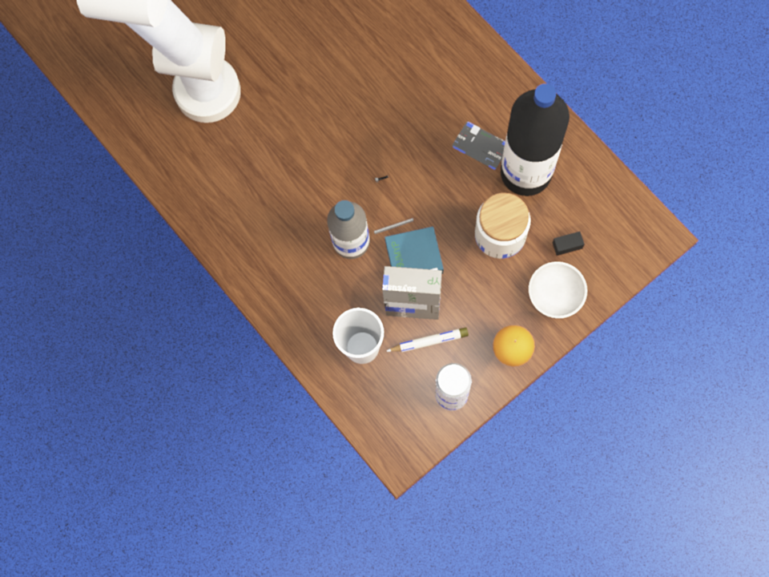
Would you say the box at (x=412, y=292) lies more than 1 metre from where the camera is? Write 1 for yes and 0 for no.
1
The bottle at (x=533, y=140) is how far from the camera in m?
~1.65 metres
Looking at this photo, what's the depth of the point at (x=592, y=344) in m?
~2.57 metres
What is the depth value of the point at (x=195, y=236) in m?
~1.88 metres
